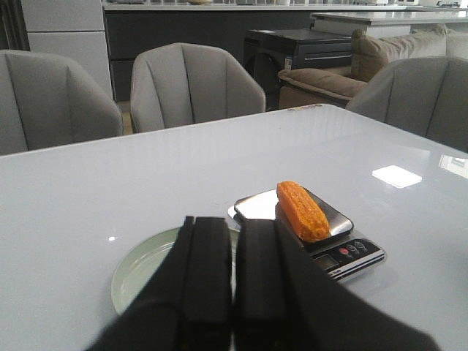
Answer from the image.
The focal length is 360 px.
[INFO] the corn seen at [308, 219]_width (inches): 1.7
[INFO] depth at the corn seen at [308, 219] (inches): 18.3
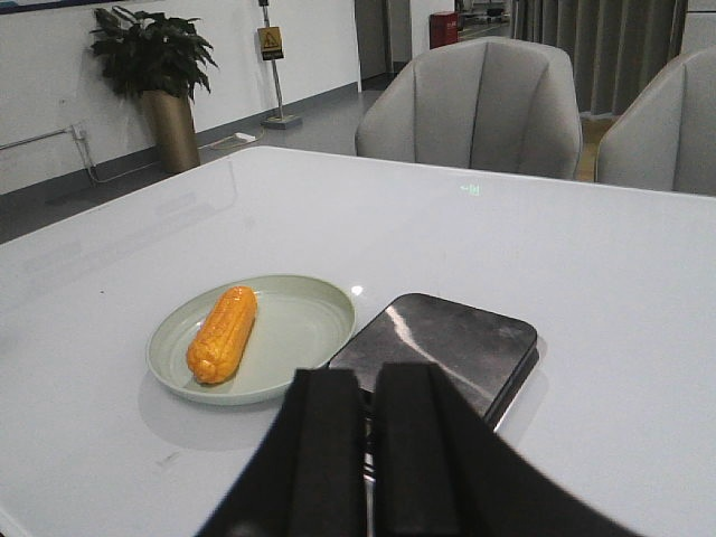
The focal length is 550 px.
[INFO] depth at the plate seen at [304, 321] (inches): 22.2
